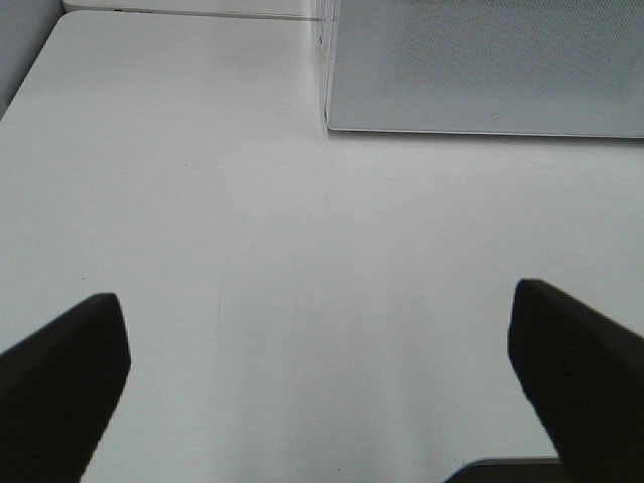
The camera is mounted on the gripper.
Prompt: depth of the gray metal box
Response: 47.7 centimetres

